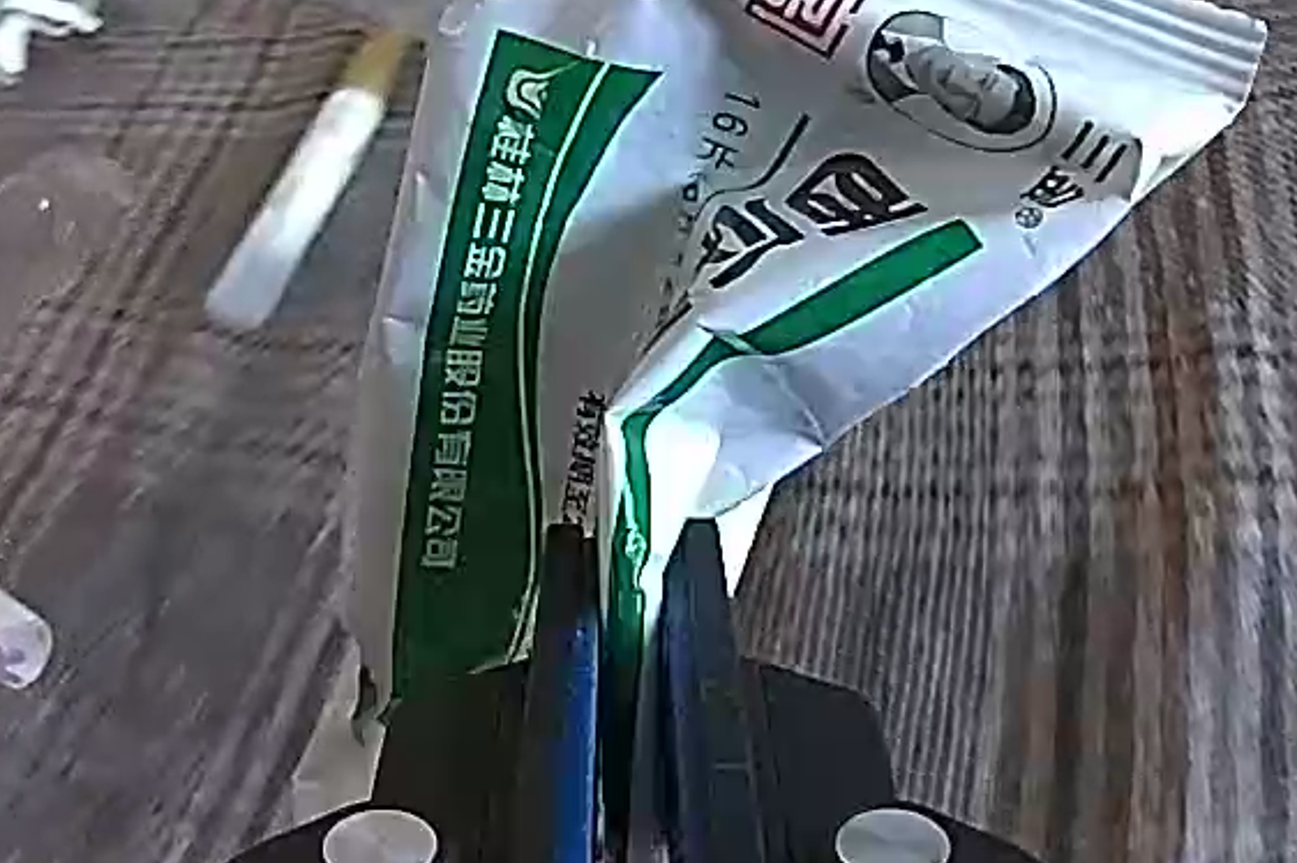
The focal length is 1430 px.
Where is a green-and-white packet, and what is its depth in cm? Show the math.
Position in the image: (723, 181)
Edge pixels: (481, 1), (876, 409)
Apparent size = sqrt((876 - 481)^2 + (409 - 1)^2) = 568 px
Physical size ≈ 4.7 cm
Distance from the camera = focal length * physical size / apparent size = 1430 * 4.7 / 568 = 11.8 cm
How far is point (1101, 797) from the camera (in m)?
0.184
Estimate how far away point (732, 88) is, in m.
0.114
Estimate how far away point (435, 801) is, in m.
0.083
